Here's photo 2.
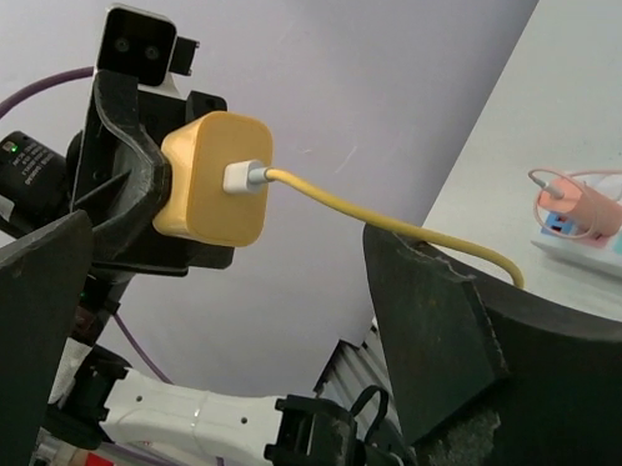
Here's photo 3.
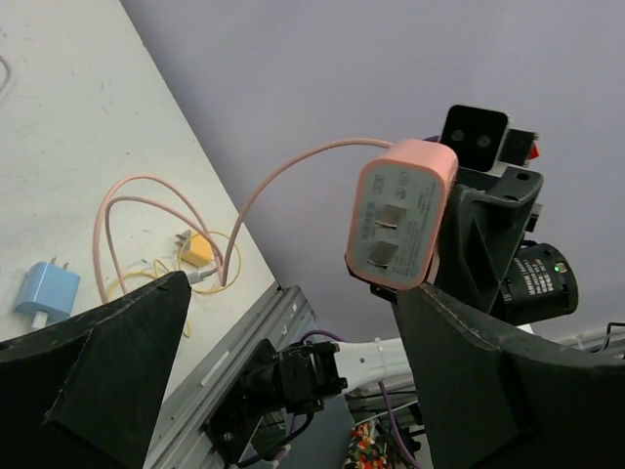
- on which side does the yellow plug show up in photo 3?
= left
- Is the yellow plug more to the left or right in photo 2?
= left
